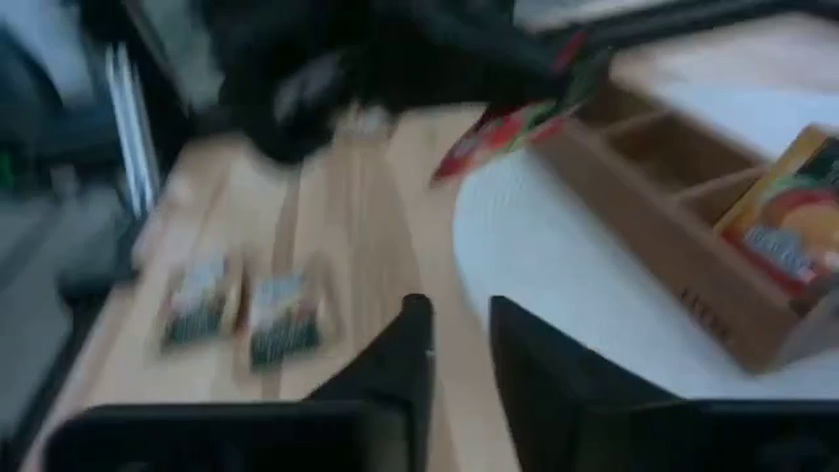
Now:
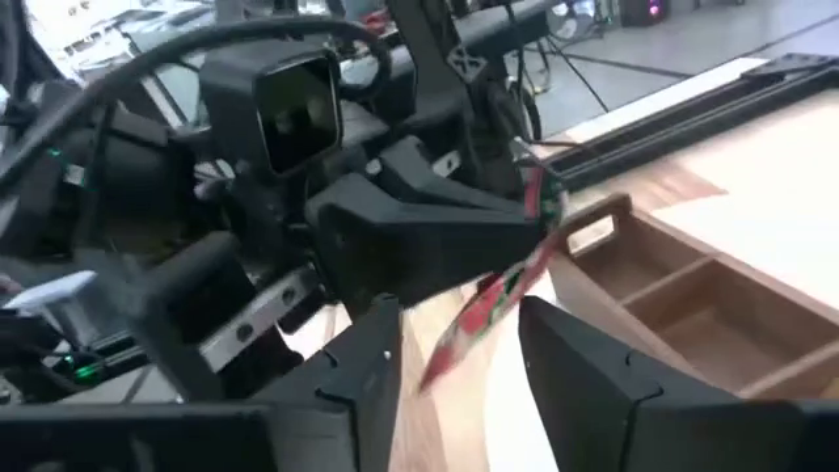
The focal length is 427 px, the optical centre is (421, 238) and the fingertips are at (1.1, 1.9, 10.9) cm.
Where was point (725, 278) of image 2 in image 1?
[677, 127]
